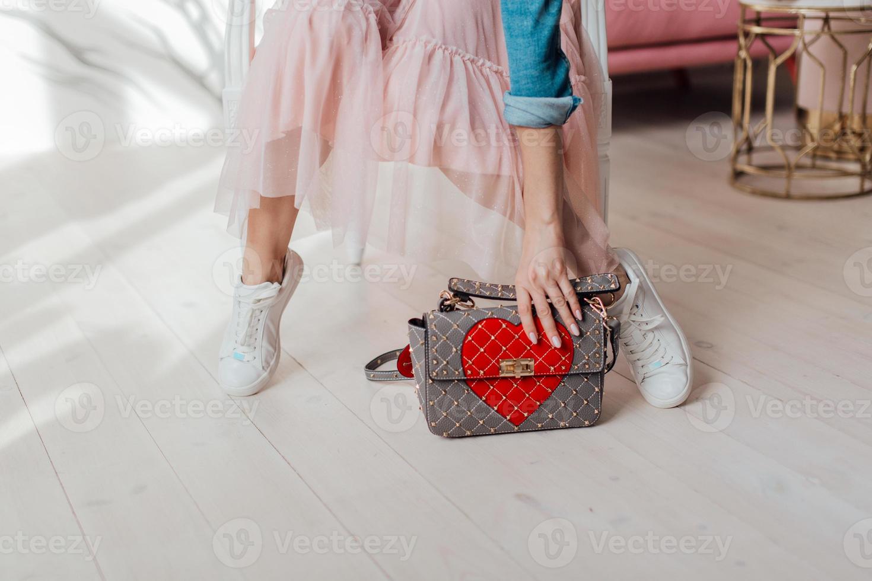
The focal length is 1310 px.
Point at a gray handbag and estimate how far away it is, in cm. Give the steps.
Pixel: (504, 363)
Opposite edges: (366, 374), (616, 354)
Span in the image = √((616 - 366)² + (374 - 354)²) = 251 px
Real span ≈ 31.9 cm
Depth = focal length · real span / span in the image = 1310 · 31.9 / 251 = 166.5 cm
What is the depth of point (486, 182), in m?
1.741
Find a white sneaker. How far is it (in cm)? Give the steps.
Pixel: (651, 339)
Opposite edges: (621, 248), (672, 406)
Span in the image = √((672 - 621)² + (406 - 248)²) = 166 px
Real span ≈ 22.8 cm
Depth = focal length · real span / span in the image = 1310 · 22.8 / 166 = 179.9 cm
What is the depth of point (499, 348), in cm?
163.9
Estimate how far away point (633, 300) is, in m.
1.776
